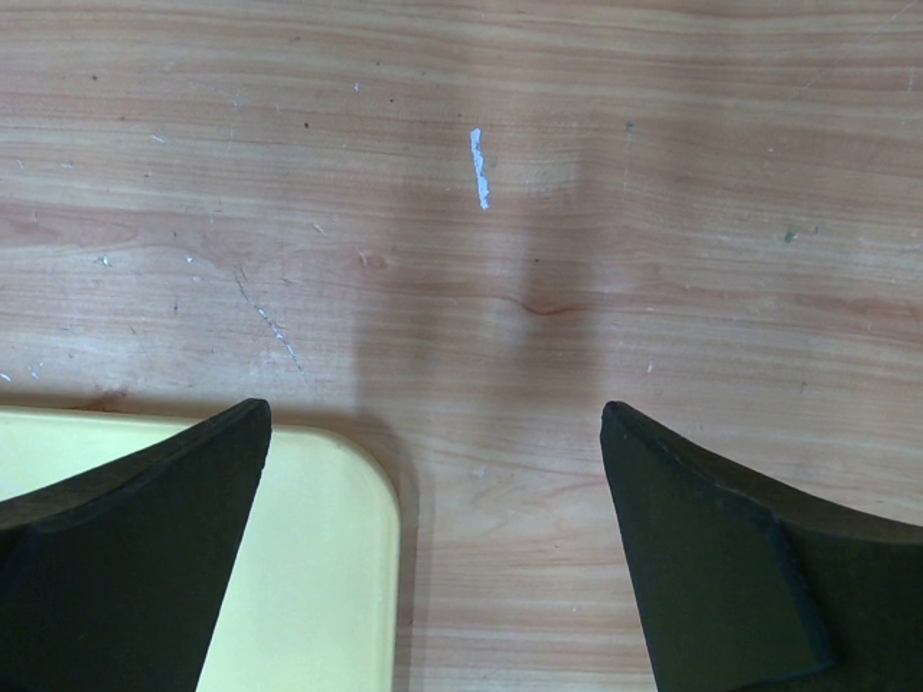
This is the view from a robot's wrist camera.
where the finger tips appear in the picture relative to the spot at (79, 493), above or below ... above
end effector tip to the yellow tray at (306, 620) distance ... 12.2 centimeters
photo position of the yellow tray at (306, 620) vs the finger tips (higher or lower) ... lower
